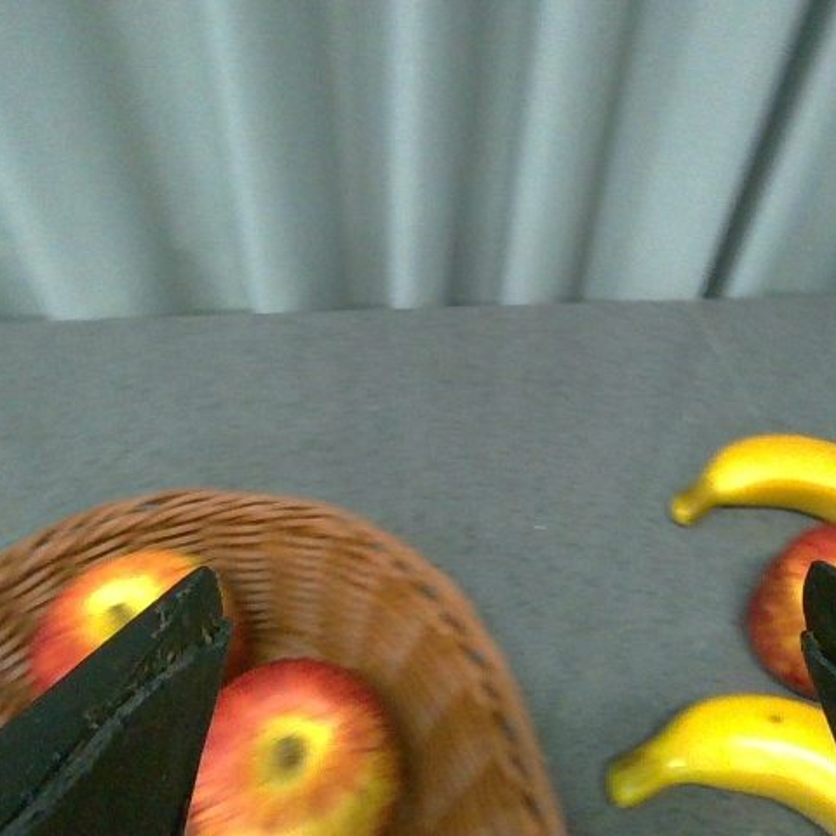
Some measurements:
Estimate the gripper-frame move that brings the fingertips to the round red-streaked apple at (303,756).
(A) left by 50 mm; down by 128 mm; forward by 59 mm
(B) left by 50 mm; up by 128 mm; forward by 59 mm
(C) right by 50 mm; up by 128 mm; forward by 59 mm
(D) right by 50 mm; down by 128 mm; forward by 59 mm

(A) left by 50 mm; down by 128 mm; forward by 59 mm

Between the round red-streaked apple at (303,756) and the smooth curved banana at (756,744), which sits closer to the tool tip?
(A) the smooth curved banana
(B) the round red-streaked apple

(B) the round red-streaked apple

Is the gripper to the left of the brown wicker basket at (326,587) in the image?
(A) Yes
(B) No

(B) No

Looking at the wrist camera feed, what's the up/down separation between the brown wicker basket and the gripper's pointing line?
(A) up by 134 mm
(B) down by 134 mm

(B) down by 134 mm

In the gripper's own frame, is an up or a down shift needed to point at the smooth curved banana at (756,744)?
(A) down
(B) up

(A) down

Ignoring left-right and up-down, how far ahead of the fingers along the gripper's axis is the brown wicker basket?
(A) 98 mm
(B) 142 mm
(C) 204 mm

(B) 142 mm

